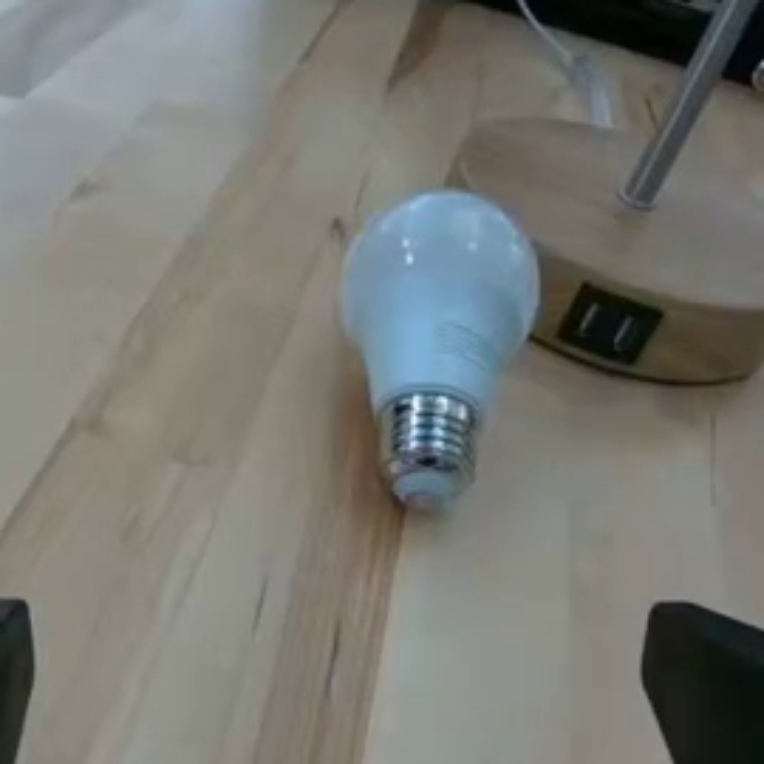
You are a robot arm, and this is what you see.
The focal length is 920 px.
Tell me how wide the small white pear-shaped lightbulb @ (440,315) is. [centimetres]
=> ~4.4 cm.
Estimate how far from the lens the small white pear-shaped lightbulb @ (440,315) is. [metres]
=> ~0.248 m.
